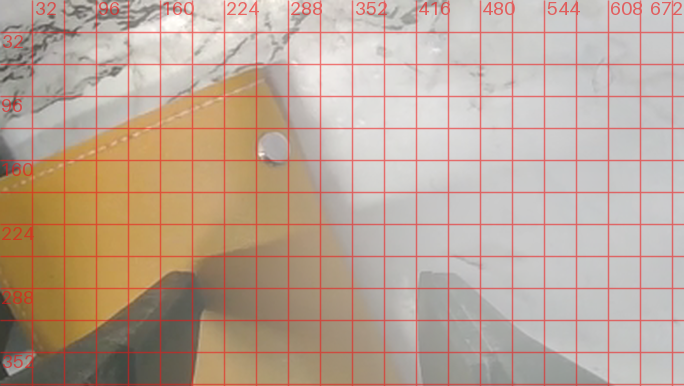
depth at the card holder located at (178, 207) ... 155mm
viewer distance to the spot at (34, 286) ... 170mm
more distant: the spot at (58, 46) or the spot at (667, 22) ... the spot at (58, 46)
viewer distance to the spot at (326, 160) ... 152mm
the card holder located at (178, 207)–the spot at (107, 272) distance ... 24mm
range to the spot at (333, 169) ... 152mm
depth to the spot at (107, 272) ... 164mm
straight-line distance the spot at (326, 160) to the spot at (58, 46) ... 67mm
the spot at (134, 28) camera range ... 158mm
